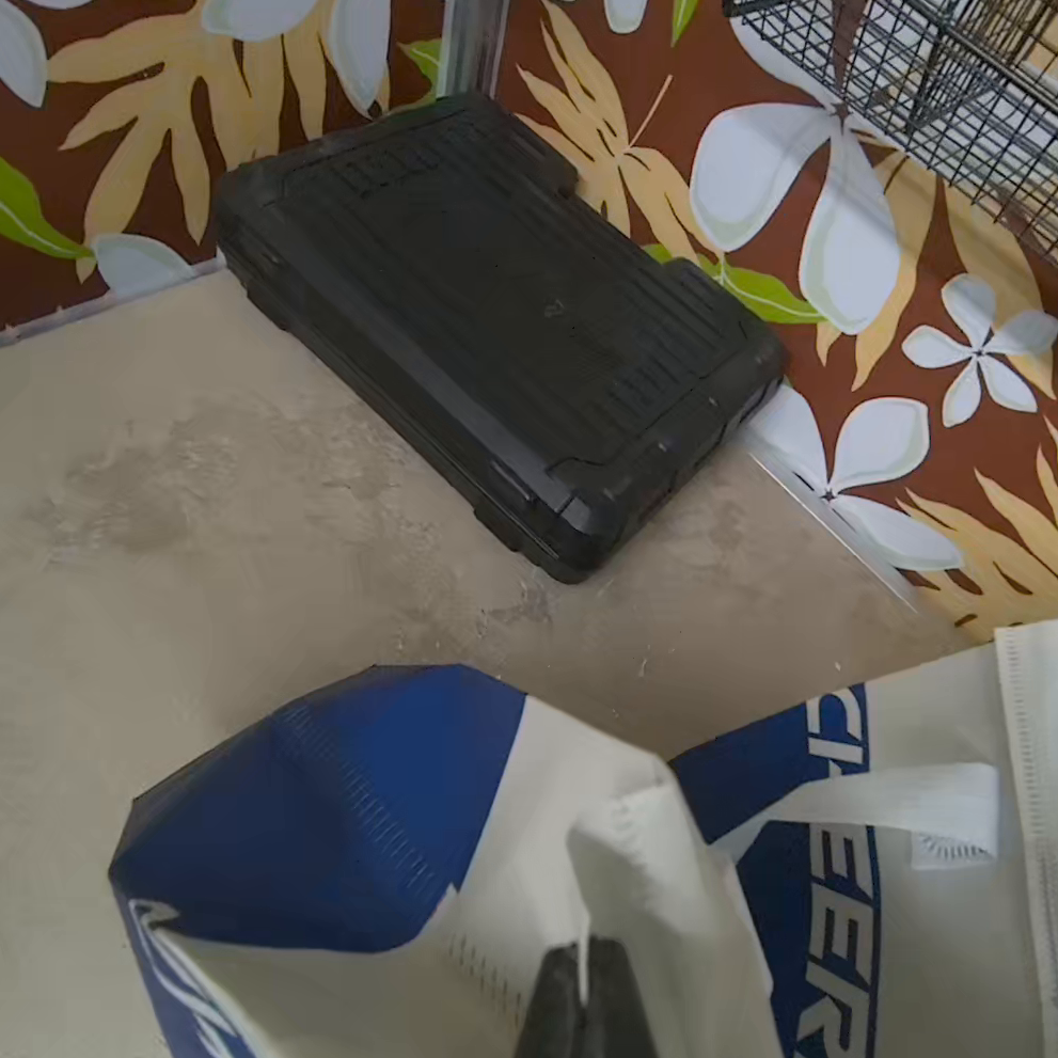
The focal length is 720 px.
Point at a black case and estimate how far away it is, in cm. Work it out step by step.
Location: (561, 364)
Endpoints: (324, 137), (683, 481)
Span in the image = sqrt((683 - 324)**2 + (481 - 137)**2) = 497 px
Real span ~ 36.0 cm
Depth = focal length * real span / span in the image = 720 * 36.0 / 497 = 52.2 cm
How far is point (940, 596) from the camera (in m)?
0.608
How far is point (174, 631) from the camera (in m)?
0.413
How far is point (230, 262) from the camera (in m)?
0.518
